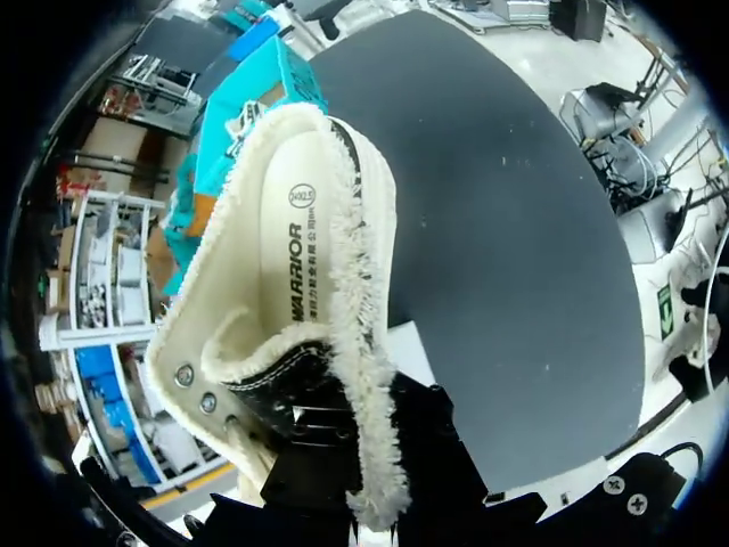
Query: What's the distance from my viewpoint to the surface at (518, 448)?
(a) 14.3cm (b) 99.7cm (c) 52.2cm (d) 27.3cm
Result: d
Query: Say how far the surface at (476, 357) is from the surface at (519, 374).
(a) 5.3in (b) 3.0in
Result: b
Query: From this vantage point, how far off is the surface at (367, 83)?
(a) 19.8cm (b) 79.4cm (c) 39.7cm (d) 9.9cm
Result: c
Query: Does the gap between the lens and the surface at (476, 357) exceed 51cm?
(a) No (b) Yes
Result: a
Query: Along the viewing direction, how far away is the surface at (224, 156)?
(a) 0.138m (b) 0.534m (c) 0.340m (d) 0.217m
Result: c
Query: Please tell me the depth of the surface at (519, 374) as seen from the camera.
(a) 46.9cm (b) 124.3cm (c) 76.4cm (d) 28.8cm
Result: d
